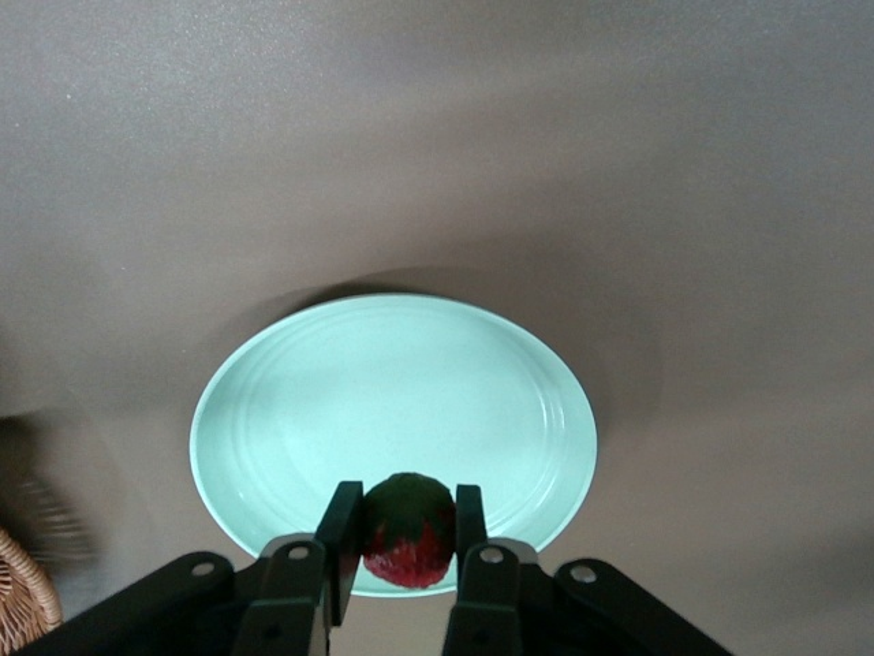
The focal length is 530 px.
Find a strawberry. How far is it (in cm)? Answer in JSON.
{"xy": [406, 539], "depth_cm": 14.9}
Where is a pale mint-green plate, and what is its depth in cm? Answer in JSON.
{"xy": [226, 410], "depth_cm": 25.1}
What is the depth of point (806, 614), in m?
0.386
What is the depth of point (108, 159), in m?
0.205
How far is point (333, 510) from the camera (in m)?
0.142
